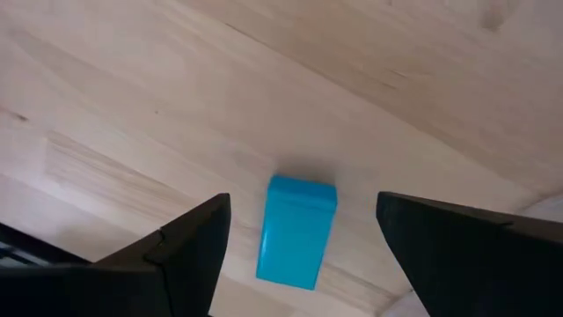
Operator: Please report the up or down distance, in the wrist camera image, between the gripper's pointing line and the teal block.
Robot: Go 3.1 centimeters down.
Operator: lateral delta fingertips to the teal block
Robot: Close to 0.3 centimeters to the left.
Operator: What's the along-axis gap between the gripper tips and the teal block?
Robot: 2.9 centimeters.
